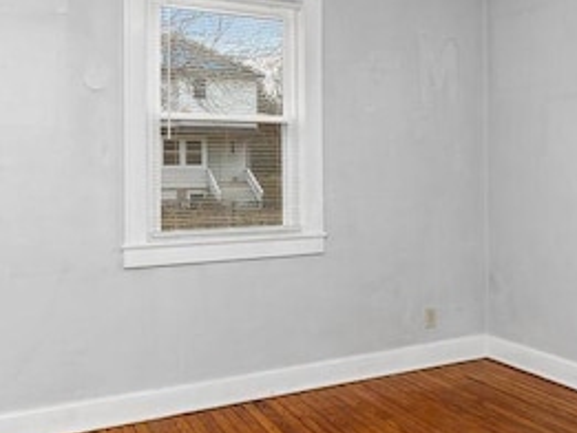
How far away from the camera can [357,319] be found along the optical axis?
4159 millimetres

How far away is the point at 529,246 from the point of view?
413 cm

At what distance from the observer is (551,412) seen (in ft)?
11.3

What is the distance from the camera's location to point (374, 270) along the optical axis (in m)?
4.20

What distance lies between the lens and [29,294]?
340cm

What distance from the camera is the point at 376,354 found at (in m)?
4.20

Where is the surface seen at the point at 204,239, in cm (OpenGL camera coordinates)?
(-46, -13, -375)

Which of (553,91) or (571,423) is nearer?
(571,423)

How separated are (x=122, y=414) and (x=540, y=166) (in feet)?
9.44

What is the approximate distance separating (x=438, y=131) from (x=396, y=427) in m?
2.02

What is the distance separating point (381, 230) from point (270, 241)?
785mm

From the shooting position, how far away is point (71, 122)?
3.44 meters

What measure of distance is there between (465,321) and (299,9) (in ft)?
7.87

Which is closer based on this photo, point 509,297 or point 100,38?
point 100,38

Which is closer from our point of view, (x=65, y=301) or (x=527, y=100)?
(x=65, y=301)

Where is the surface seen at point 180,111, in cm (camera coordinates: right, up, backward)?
(-59, 60, -369)

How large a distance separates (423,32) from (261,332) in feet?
7.38

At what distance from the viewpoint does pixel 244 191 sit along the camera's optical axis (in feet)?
12.8

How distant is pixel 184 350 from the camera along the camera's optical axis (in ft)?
12.2

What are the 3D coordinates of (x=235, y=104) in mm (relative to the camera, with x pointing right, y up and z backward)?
(-295, 664, -3828)

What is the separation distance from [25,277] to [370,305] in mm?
2028
